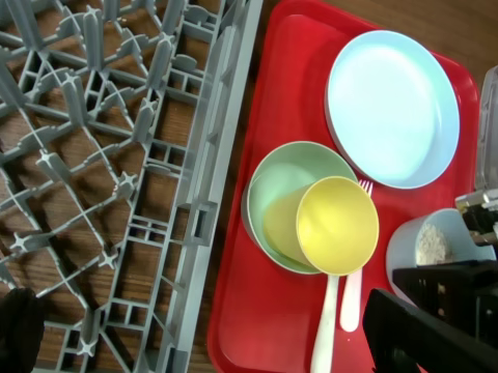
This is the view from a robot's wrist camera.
(1) From the camera's view, which way, left or right, would the gripper need to slide to meet the thin white utensil at (350, 314)?
Solution: right
(2) If pixel rows were numbered from the bottom of the photo upward, which of the thin white utensil at (350, 314) or the yellow cup at (322, 219) would sit on a higher-numbered row?
Solution: the yellow cup
(3) Which vertical edge of the frame is not the closest one to the thin white utensil at (350, 314), left or right?
Solution: left
